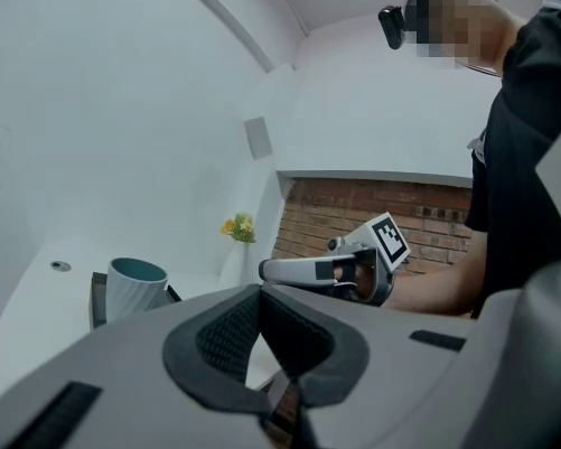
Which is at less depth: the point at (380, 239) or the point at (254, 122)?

The point at (380, 239).

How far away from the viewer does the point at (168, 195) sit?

Around 58.1cm.

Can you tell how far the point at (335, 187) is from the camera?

Around 85.5cm.

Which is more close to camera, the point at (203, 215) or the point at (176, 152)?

The point at (176, 152).

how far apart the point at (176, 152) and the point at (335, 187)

Around 77.0cm.

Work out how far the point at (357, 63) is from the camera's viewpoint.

Around 74.5cm.

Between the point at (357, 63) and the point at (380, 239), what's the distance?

Around 119.8cm.

